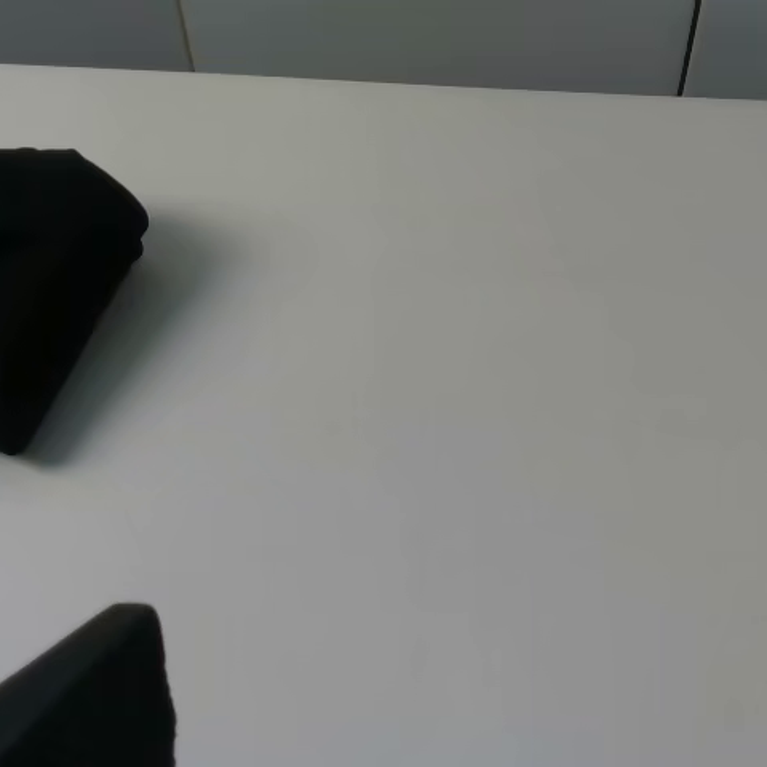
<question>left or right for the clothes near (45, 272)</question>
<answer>I'm going with left.</answer>
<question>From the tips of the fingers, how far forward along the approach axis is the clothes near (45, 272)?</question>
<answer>Around 332 millimeters to go.</answer>
